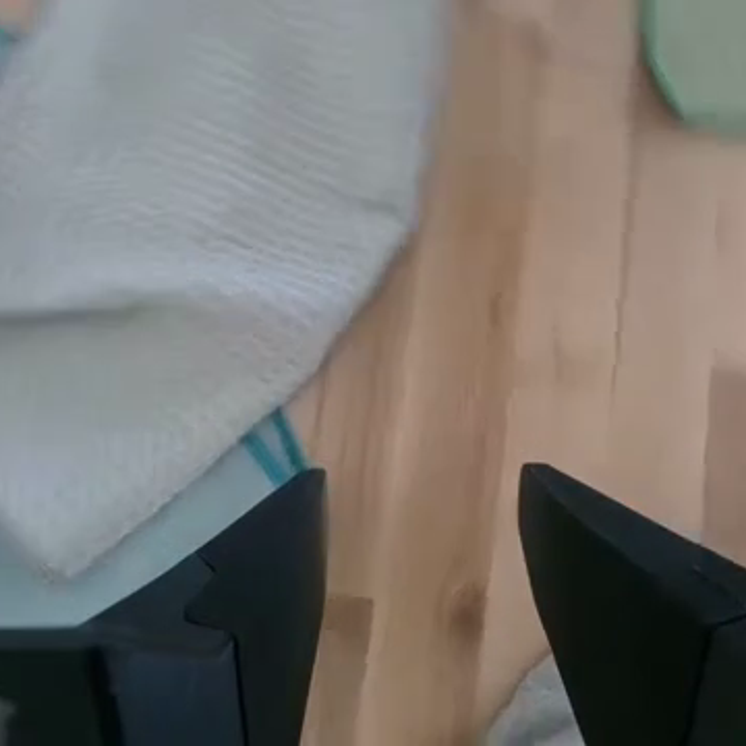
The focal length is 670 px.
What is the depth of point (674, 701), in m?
0.06
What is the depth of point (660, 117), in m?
0.30
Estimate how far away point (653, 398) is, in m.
0.28
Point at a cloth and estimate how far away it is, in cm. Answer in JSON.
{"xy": [77, 289], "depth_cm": 26.0}
